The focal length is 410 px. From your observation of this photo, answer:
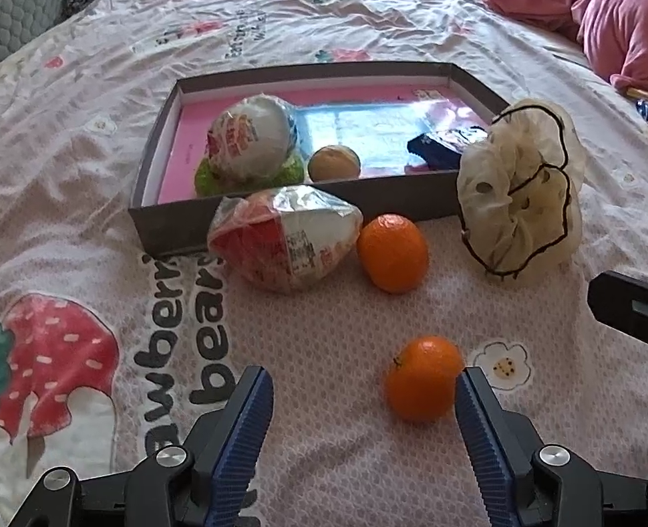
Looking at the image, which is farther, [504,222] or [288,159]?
[288,159]

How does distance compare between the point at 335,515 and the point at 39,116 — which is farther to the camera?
the point at 39,116

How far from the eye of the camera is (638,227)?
0.26m

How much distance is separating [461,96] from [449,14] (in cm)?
37.6

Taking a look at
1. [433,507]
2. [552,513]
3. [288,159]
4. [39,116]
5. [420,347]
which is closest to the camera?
[552,513]

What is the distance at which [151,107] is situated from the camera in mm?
382

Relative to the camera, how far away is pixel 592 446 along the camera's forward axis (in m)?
0.15

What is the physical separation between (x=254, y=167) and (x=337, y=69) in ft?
0.78

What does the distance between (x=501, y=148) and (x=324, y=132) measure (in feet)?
0.55

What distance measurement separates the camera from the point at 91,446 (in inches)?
5.88

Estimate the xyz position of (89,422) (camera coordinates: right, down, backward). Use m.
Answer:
(-0.110, 0.071, -0.157)

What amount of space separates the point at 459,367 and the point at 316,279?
0.266 feet

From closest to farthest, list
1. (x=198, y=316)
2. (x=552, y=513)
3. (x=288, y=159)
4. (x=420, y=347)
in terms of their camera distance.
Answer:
(x=552, y=513) → (x=420, y=347) → (x=198, y=316) → (x=288, y=159)

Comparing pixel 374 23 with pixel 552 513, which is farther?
pixel 374 23

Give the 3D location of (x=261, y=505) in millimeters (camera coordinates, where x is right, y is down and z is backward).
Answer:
(-27, 95, -142)

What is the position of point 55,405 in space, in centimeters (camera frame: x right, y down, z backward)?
(-13.0, 6.6, -15.8)

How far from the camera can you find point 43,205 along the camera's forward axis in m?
0.27

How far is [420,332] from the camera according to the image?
0.655ft

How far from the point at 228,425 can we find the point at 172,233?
16.9 centimetres

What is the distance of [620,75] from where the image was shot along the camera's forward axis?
52.3 centimetres

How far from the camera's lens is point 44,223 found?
26.6 centimetres

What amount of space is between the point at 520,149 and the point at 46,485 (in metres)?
0.26

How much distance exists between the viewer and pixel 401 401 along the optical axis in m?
0.16
